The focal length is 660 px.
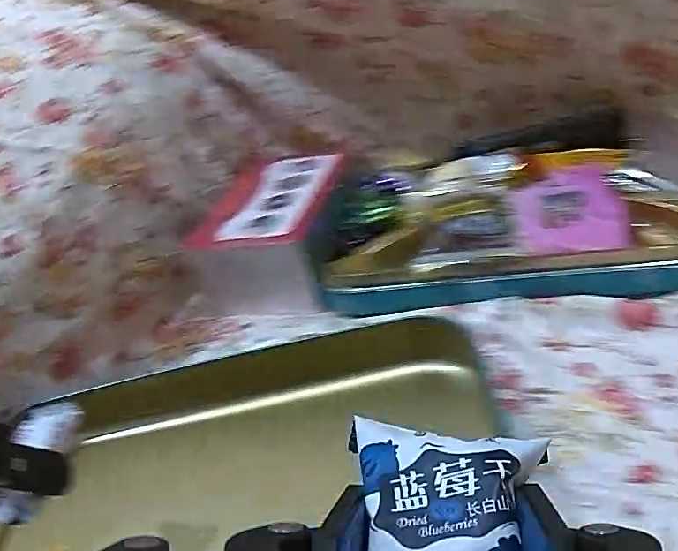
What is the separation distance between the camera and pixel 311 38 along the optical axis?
0.538 metres

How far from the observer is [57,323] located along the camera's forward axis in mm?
431

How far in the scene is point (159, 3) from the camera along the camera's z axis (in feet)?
1.776

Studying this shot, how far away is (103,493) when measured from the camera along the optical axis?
35.1 centimetres

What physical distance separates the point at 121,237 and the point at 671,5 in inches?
17.28

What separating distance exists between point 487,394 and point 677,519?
0.111 m

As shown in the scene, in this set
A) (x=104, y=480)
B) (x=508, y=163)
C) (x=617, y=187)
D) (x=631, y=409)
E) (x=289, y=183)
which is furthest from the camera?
(x=289, y=183)

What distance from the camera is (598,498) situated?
0.831 ft

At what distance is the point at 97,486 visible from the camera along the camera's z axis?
0.358 m

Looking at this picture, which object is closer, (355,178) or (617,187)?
(617,187)

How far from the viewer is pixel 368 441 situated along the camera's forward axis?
0.145 meters

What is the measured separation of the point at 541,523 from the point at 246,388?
0.295 meters

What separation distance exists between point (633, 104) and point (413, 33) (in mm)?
187

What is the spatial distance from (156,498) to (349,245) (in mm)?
219

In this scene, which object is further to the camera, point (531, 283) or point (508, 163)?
point (508, 163)

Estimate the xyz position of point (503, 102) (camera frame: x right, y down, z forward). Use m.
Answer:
(0.137, -0.150, 0.541)

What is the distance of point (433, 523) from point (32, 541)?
11.98 inches

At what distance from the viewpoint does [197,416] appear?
38.7 cm

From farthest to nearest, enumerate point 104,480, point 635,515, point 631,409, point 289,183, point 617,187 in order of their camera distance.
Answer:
point 289,183
point 617,187
point 104,480
point 631,409
point 635,515

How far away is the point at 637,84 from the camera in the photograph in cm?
47.3

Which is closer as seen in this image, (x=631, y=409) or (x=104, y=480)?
(x=631, y=409)

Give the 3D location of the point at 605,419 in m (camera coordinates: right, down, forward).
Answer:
(0.127, 0.069, 0.293)

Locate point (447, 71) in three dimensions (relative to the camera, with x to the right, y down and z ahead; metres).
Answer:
(0.086, -0.173, 0.533)
